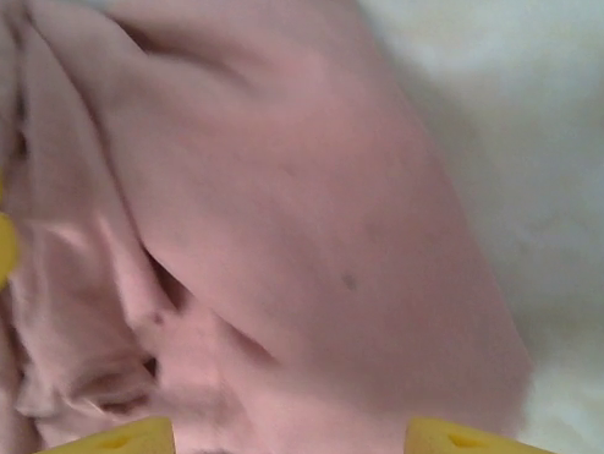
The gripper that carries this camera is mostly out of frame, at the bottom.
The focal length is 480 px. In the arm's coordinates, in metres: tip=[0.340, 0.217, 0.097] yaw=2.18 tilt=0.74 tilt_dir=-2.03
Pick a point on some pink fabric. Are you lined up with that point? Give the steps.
Pink fabric: at (232, 206)
Going straight down, the gripper lands at: (353, 413)
Offset right in the picture ≈ -0.041 m
Offset up in the picture ≈ 0.067 m
Picture right, in the arm's axes = (cos(yaw), sin(yaw)) = (cos(2.18), sin(2.18)) = (-0.572, 0.820)
Picture up, in the arm's axes = (-sin(yaw), cos(yaw)) = (-0.820, -0.572)
Move = offset right * picture right + offset up * picture up = -0.041 * (-0.572, 0.820) + 0.067 * (-0.820, -0.572) = (-0.031, -0.072) m
Target = tip + move = (0.340, 0.217) + (-0.031, -0.072) = (0.309, 0.145) m
Length of the move = sqrt((-0.031)^2 + (-0.072)^2) = 0.078 m
Lined up (within 0.02 m)? 0.078 >= 0.02, so no
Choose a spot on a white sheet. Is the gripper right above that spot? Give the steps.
White sheet: at (539, 65)
Going straight down, the gripper lands at: (353, 413)
Offset right in the picture ≈ 0.060 m
Offset up in the picture ≈ 0.116 m
Picture right, in the arm's axes = (cos(yaw), sin(yaw)) = (cos(2.18), sin(2.18)) = (-0.572, 0.820)
Picture up, in the arm's axes = (-sin(yaw), cos(yaw)) = (-0.820, -0.572)
Move = offset right * picture right + offset up * picture up = 0.060 * (-0.572, 0.820) + 0.116 * (-0.820, -0.572) = (-0.129, -0.017) m
Target = tip + move = (0.340, 0.217) + (-0.129, -0.017) = (0.211, 0.200) m
Length of the move = sqrt((-0.129)^2 + (-0.017)^2) = 0.130 m
Lined up (within 0.02 m)? 0.130 >= 0.02, so no
